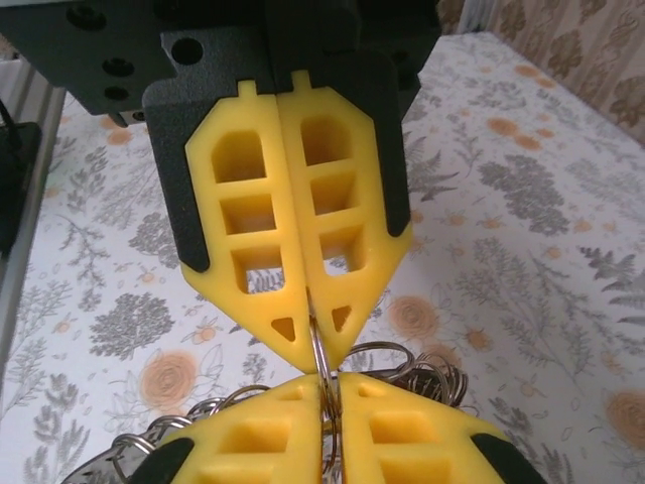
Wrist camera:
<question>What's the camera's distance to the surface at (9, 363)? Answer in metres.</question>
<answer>0.288 metres</answer>
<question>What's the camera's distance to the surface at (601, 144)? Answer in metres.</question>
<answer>0.497 metres</answer>
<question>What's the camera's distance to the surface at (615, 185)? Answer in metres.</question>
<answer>0.446 metres</answer>
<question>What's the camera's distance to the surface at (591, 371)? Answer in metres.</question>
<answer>0.300 metres</answer>
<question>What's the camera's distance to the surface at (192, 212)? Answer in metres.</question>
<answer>0.081 metres</answer>
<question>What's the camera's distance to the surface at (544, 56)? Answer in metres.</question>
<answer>0.657 metres</answer>
